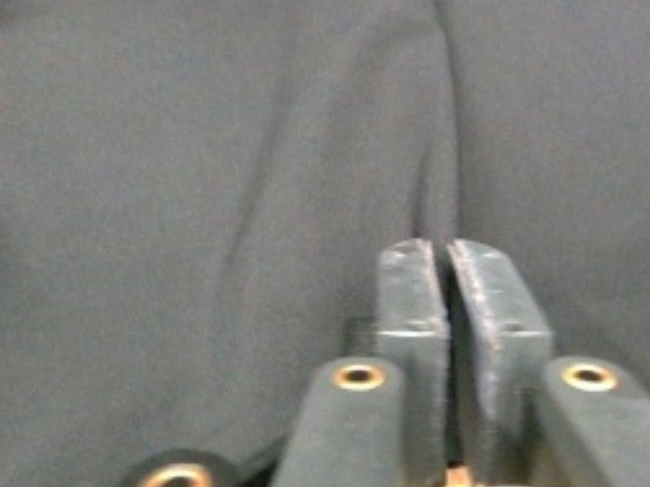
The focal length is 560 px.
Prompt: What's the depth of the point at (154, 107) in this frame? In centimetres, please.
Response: 18.4 centimetres

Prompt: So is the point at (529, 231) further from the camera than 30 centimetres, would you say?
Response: No

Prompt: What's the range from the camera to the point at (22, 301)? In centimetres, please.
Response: 15.1 centimetres

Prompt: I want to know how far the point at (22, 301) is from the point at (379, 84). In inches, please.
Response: 4.4 inches

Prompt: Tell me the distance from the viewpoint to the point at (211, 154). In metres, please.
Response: 0.171 metres

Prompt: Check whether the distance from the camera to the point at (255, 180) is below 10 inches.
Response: Yes

